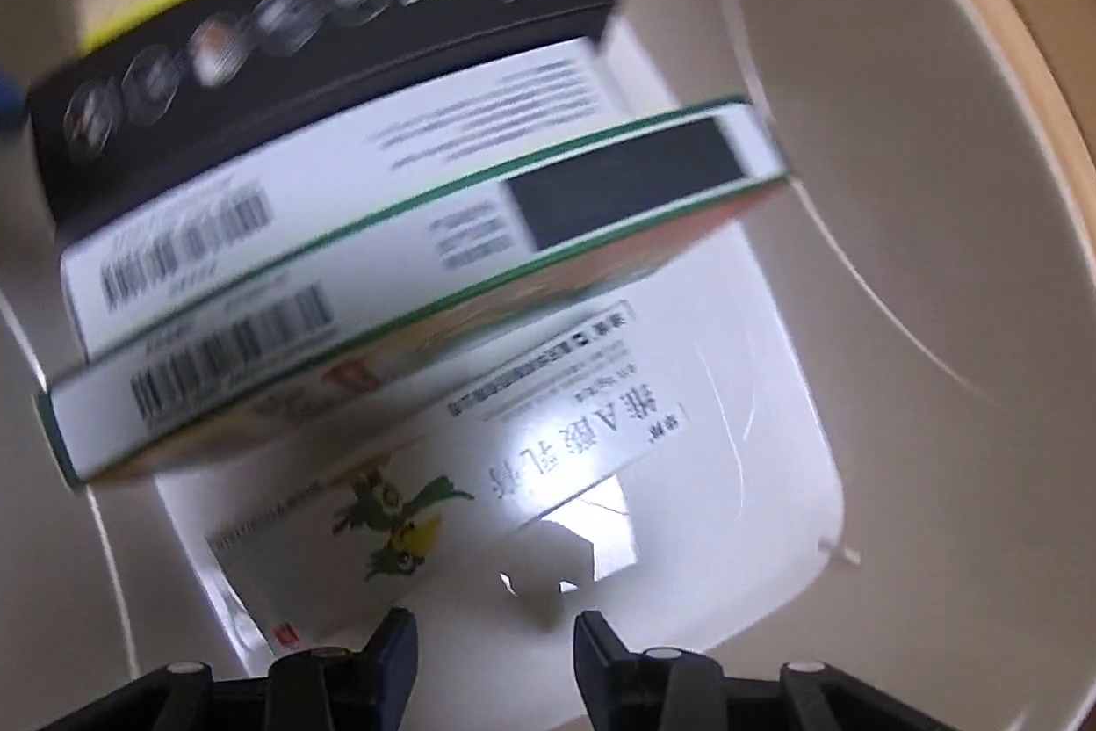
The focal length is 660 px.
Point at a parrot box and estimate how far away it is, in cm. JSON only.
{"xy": [531, 436], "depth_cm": 19.1}
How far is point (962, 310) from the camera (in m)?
0.128
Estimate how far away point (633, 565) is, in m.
0.196
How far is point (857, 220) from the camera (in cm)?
15.0
